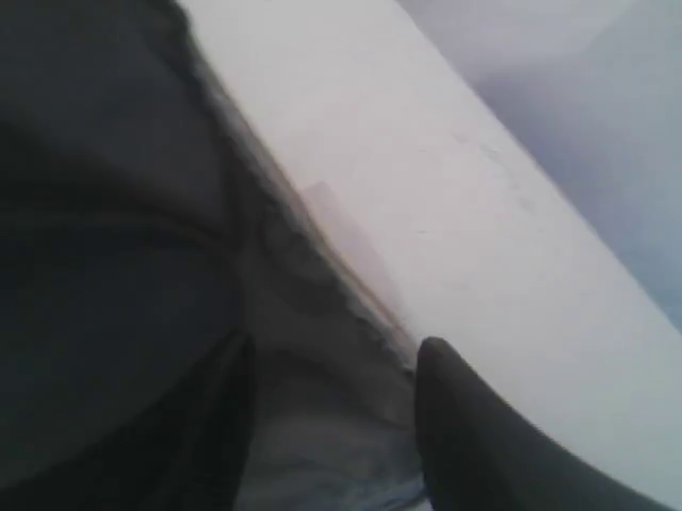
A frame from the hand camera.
(1) need distance pixel [456, 211] to pixel [635, 82]
Report lengths in cm. Tell me briefly.
Solution: Estimated: 17.2 cm.
(2) What's the depth of pixel [445, 46] in this frame, in cm? Tell me briefly.
Solution: 43.3 cm.
(3) Give the 3D distance separating pixel [510, 45] and pixel [497, 209]. Report lengths in cm. Tell me briefly.
Solution: Approximately 15.9 cm.
(4) Tell me the distance from the viewpoint to pixel [408, 289]. Report lengths in cm. Tell me briefly.
Solution: About 36.3 cm.
(5) Which sits in front relative to the camera, pixel [456, 211] or pixel [259, 267]? Tell me briefly.
Solution: Pixel [259, 267] is in front.
